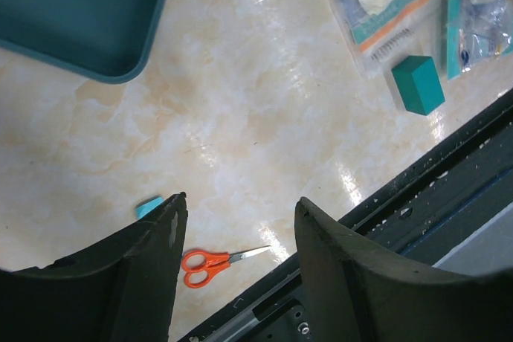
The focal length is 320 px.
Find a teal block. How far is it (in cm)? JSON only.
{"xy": [415, 74], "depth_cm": 28.5}
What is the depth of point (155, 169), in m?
0.26
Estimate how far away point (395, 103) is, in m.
0.32
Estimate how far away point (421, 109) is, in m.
0.31
